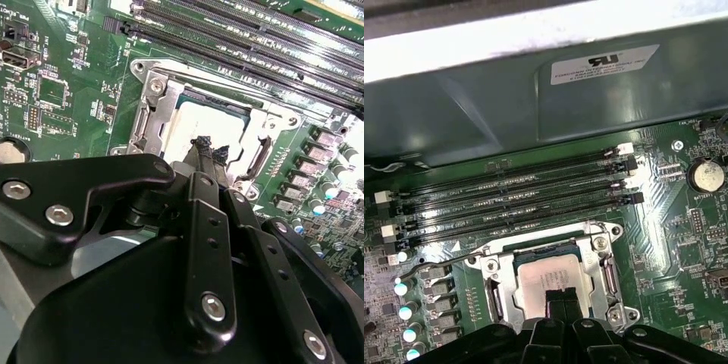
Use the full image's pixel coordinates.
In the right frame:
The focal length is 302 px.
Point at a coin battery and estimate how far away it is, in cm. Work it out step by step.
Location: (705, 176)
Edges: (686, 175), (725, 175)
Apparent size = 725 - 686 = 39 px
Real size ≈ 2.4 cm
Distance from the camera = focal length · real size / apparent size = 302 · 2.4 / 39 = 18.6 cm
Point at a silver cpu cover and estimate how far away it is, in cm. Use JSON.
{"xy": [494, 291], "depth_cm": 18.9}
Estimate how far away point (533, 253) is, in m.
0.189
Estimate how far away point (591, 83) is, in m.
0.100
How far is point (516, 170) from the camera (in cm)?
19.3
